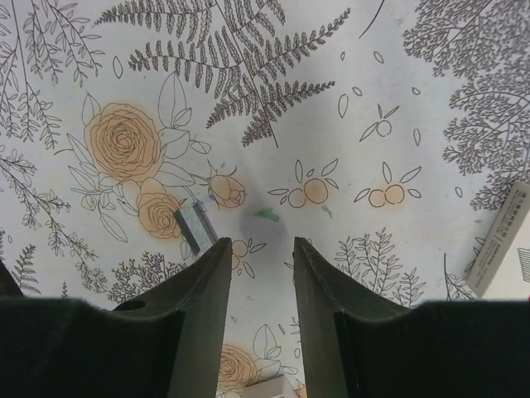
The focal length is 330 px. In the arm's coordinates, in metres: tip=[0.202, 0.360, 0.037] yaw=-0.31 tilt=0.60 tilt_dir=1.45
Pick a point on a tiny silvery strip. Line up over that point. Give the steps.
Tiny silvery strip: at (192, 220)
Going straight down, the gripper lands at: (267, 229)
Offset right in the image ≈ -0.040 m
Offset up in the image ≈ 0.003 m
Image right, in the arm's axes = (cos(yaw), sin(yaw)) = (cos(-0.31), sin(-0.31)) = (0.952, -0.305)
Image up, in the arm's axes = (-sin(yaw), cos(yaw)) = (0.305, 0.952)
Move = offset right * image right + offset up * image up = -0.040 * (0.952, -0.305) + 0.003 * (0.305, 0.952) = (-0.037, 0.015) m
New position = tip + move = (0.202, 0.360) + (-0.037, 0.015) = (0.165, 0.375) m
Length of the move = sqrt((-0.037)^2 + 0.015^2) = 0.040 m
Lined up before moving (within 0.02 m)? 0.040 >= 0.02, so no
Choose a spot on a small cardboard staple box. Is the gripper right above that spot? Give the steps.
Small cardboard staple box: at (499, 275)
Going straight down, the gripper lands at: (267, 229)
Offset right in the image ≈ 0.106 m
Offset up in the image ≈ -0.011 m
Image right, in the arm's axes = (cos(yaw), sin(yaw)) = (cos(-0.31), sin(-0.31)) = (0.952, -0.305)
Image up, in the arm's axes = (-sin(yaw), cos(yaw)) = (0.305, 0.952)
Move = offset right * image right + offset up * image up = 0.106 * (0.952, -0.305) + (-0.011) * (0.305, 0.952) = (0.098, -0.043) m
New position = tip + move = (0.202, 0.360) + (0.098, -0.043) = (0.300, 0.317) m
Length of the move = sqrt(0.098^2 + (-0.043)^2) = 0.107 m
Lined up (within 0.02 m)? 0.107 >= 0.02, so no
